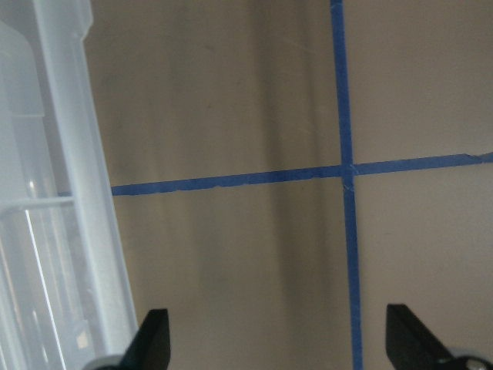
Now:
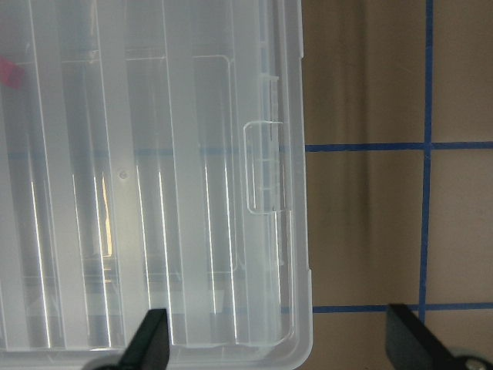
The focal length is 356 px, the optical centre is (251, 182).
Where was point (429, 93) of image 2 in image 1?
[344, 85]
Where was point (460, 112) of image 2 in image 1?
[398, 113]
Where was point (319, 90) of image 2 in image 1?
[165, 94]
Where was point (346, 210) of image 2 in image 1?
[229, 276]
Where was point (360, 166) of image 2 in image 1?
[243, 208]
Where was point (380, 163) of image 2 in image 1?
[275, 202]
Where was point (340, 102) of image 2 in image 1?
[200, 110]
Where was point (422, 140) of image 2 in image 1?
[338, 162]
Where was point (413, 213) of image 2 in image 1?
[333, 274]
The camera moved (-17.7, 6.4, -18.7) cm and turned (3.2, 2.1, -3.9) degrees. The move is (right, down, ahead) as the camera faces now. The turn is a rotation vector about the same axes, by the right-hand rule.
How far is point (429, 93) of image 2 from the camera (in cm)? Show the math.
In image 1: (344, 85)
Lens distortion: small
With the camera's turn undone = (344, 85) rotated by (-3.2, -2.1, 3.9) degrees = (335, 113)
Disparity in x = 335 − 429 = -94 px
Pixels from centre = 335 − 251 = 84 px
Depth = (focal length × move right − pixels from centre × move ahead) / disparity = (356 × (-17.7) − 84 × (-18.7)) / (-94) = (-6301.2 − (-1570.8)) / (-94) = -4730.4 / (-94) = 50.3 cm
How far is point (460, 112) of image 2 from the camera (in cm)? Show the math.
In image 1: (398, 113)
Lens distortion: small
With the camera's turn undone = (398, 113) rotated by (-3.2, -2.1, 3.9) degrees = (385, 144)
Disparity in x = 385 − 460 = -75 px
Pixels from centre = 385 − 251 = 134 px
Depth = (focal length × move right − pixels from centre × move ahead) / disparity = (356 × (-17.7) − 134 × (-18.7)) / (-75) = (-6301.2 − (-2505.8)) / (-75) = -3795.4 / (-75) = 50.6 cm
